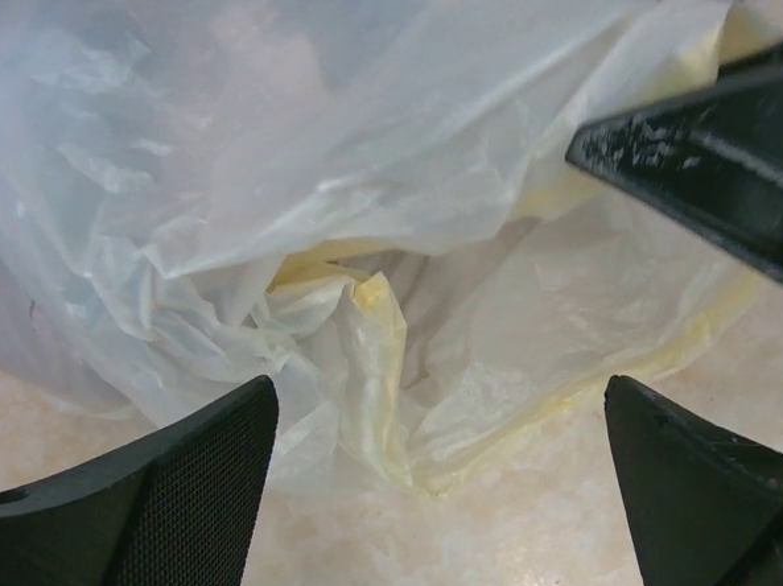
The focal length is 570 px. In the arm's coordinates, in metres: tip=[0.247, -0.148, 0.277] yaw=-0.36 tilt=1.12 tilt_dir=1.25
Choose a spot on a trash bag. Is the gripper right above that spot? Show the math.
Trash bag: at (465, 280)
Where the gripper would land: (467, 436)
Gap right in the picture ≈ -0.001 m
Gap up in the picture ≈ 0.113 m
Picture right, in the arm's axes = (cos(yaw), sin(yaw)) = (cos(-0.36), sin(-0.36)) = (0.936, -0.352)
Picture up, in the arm's axes = (-sin(yaw), cos(yaw)) = (0.352, 0.936)
Move = gap right * picture right + gap up * picture up = -0.001 * (0.936, -0.352) + 0.113 * (0.352, 0.936) = (0.039, 0.106) m
Target = tip + move = (0.247, -0.148) + (0.039, 0.106) = (0.286, -0.042) m
Distance to move = sqrt(0.039^2 + 0.106^2) = 0.113 m
Lined up (within 0.02 m)? 0.113 >= 0.02, so no
